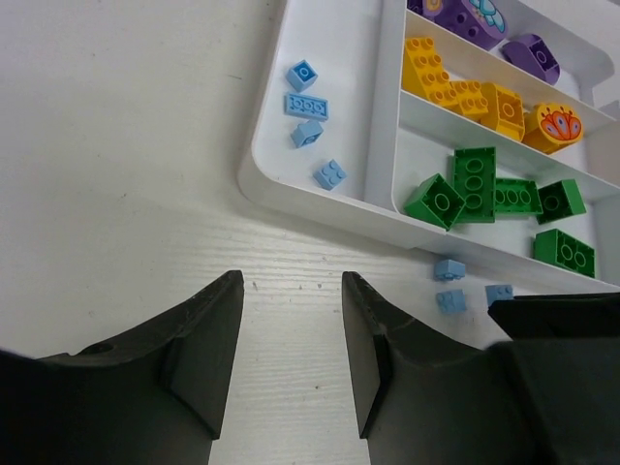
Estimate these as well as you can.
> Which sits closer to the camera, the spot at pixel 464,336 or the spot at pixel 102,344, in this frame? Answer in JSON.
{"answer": "spot at pixel 102,344"}
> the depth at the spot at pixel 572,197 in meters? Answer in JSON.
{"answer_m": 0.318}
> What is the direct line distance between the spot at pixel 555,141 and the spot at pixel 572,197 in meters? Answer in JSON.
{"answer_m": 0.051}
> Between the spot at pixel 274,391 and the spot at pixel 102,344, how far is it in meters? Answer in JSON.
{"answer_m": 0.161}
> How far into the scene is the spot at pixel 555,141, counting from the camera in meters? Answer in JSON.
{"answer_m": 0.328}
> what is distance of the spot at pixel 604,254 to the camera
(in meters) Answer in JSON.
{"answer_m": 0.358}
